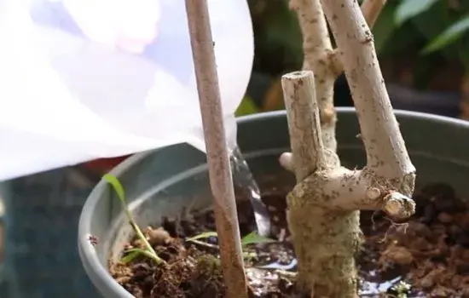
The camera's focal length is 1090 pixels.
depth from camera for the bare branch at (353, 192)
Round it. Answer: ~58cm
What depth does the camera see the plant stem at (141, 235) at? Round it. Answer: ~68cm
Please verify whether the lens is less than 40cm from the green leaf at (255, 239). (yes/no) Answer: No
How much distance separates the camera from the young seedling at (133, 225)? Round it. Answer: ~68cm
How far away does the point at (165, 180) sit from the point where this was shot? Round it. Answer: ~72cm
